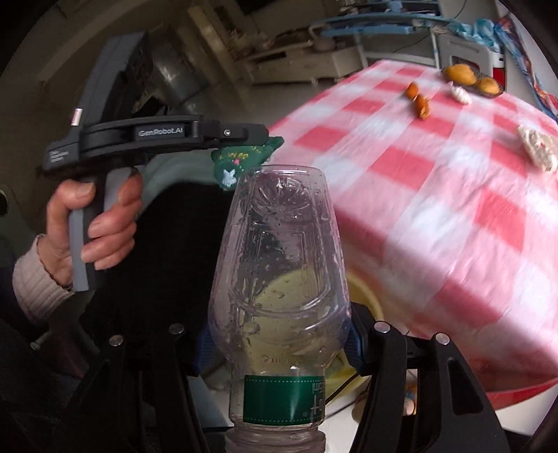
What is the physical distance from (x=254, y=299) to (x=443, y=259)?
0.427 ft

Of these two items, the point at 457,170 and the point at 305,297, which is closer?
the point at 305,297

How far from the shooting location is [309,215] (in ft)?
0.332

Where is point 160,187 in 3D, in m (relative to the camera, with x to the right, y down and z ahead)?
(-0.325, -0.127, 0.514)

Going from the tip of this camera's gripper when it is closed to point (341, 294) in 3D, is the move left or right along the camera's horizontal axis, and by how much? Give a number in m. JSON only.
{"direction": "right", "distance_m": 0.025}

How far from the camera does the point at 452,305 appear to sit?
0.117 m

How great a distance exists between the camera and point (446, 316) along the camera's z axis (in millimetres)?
136

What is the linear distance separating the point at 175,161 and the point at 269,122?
1029 millimetres

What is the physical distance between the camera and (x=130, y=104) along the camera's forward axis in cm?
12.4

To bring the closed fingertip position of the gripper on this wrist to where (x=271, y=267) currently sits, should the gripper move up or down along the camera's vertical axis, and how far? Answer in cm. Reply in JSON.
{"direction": "up", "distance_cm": 2.3}

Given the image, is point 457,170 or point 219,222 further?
point 219,222

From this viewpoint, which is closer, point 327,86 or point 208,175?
point 208,175

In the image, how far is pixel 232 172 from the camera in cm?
16.0

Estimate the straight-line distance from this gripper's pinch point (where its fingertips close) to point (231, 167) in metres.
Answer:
0.101

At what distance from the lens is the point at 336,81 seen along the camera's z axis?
130.2cm

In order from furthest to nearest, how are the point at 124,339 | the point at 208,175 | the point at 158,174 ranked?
the point at 158,174
the point at 208,175
the point at 124,339

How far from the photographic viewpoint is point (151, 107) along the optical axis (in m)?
1.982

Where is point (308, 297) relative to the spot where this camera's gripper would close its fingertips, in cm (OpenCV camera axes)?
(1.0, -1.3, -5.1)

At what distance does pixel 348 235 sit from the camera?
0.189 meters

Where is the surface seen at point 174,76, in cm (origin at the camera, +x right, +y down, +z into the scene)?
(-229.7, -345.6, 333.0)

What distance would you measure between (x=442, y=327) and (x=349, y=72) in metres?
1.733

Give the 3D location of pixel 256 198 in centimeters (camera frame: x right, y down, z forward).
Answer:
(-1.1, -1.8, 10.5)

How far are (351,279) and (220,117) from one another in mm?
2183

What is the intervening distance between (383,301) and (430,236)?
18.1 centimetres

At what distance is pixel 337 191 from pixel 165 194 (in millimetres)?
252

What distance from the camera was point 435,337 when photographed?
62mm

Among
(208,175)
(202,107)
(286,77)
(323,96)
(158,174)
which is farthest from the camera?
(202,107)
